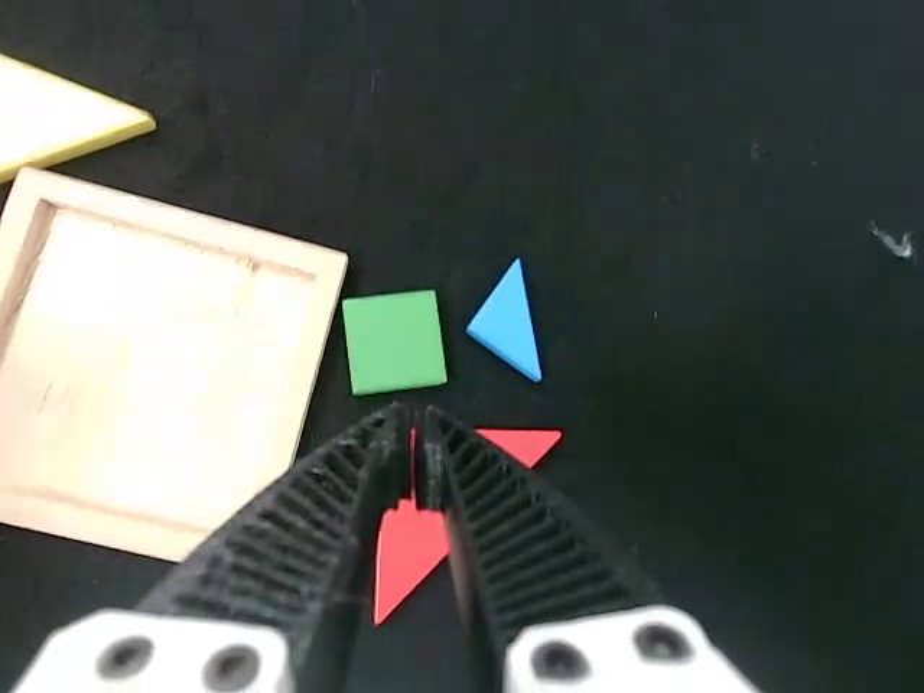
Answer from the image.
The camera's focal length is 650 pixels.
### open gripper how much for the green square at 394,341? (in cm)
3.6

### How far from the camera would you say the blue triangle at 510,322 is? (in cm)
25.0

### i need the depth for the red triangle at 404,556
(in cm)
23.6

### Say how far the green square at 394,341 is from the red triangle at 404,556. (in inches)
3.1

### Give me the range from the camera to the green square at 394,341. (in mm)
243

